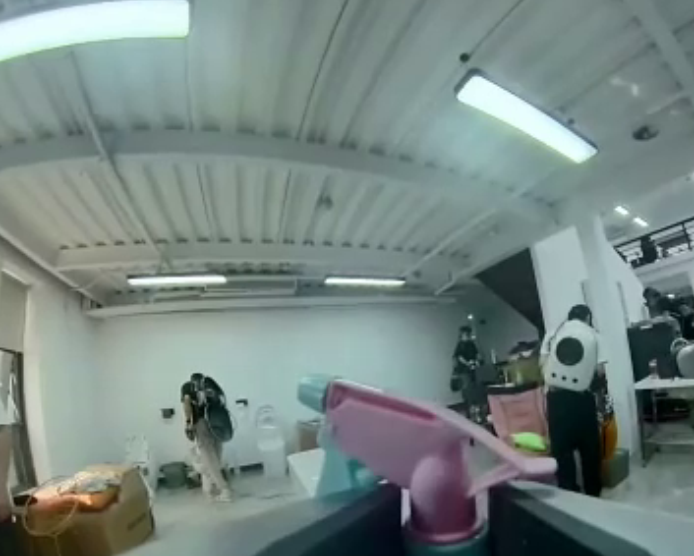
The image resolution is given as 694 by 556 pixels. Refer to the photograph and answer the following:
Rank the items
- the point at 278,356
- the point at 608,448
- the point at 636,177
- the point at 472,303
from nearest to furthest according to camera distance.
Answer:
the point at 608,448
the point at 636,177
the point at 278,356
the point at 472,303

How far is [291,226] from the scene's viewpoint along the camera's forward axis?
337.0 cm

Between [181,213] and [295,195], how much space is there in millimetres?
1117

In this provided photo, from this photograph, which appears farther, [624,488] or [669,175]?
[669,175]

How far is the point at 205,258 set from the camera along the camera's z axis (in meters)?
3.413

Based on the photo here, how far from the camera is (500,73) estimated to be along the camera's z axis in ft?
4.964

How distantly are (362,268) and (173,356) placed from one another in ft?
9.815

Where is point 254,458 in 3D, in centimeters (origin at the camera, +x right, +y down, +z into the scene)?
(-149.6, 254.9, 396.3)

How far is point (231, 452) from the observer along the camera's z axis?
389.8 centimetres

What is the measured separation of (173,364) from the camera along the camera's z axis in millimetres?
4111

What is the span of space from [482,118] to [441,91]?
40.5 centimetres

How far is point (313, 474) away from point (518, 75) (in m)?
2.959

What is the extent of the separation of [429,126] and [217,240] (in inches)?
101.04

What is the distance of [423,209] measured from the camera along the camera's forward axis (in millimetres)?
3119

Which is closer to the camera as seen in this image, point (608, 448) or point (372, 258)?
point (608, 448)

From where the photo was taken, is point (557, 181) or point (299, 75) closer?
point (299, 75)

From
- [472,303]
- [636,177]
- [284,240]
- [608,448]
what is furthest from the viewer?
[472,303]

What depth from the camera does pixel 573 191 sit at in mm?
2597

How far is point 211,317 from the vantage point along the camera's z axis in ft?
14.773

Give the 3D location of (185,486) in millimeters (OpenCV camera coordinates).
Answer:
(-2336, 2583, 3356)

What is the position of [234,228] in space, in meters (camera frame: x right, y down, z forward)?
(-1.195, -0.533, 3.296)

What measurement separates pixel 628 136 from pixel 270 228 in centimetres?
353.8

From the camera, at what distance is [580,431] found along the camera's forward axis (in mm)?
1421
